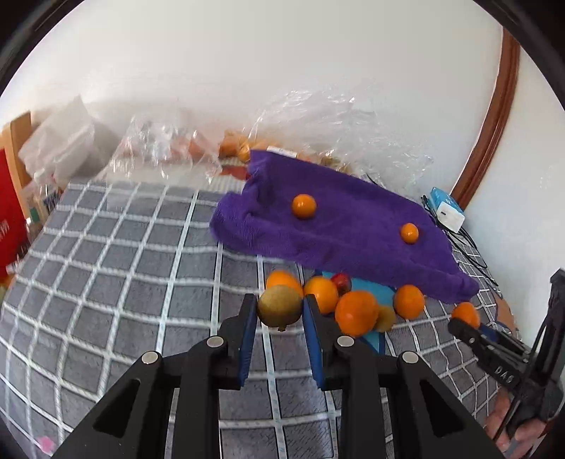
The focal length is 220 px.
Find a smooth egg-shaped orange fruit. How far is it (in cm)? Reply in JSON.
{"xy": [303, 204], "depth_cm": 27.1}
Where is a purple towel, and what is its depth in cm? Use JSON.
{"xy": [352, 234], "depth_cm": 28.9}
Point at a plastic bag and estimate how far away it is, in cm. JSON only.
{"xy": [161, 147], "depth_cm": 26.6}
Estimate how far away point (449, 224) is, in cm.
44.4
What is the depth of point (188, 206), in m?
0.246
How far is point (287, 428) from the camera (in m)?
0.111
